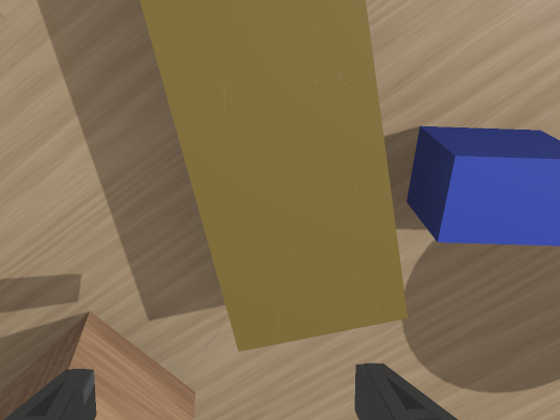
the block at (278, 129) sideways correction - 16 millimetres right
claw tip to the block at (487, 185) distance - 103 millimetres
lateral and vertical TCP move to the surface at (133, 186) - 33 millimetres left, 34 millimetres up
